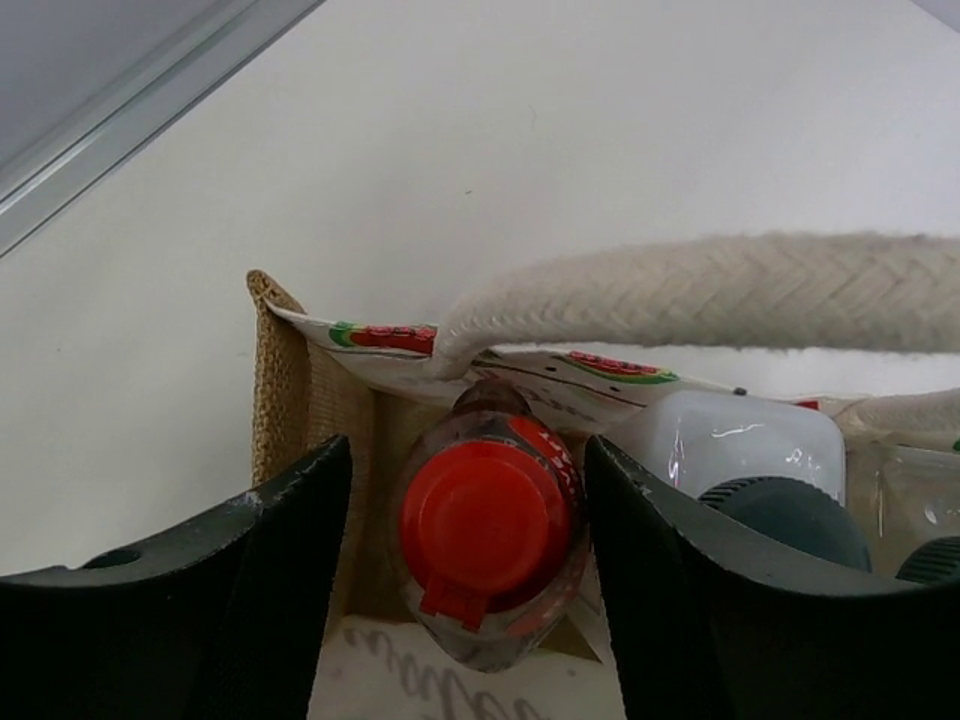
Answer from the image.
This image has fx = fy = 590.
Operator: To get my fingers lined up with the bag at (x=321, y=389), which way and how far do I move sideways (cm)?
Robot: left by 4.5
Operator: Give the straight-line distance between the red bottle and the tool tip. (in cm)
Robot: 4.9
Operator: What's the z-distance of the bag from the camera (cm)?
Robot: 18.0
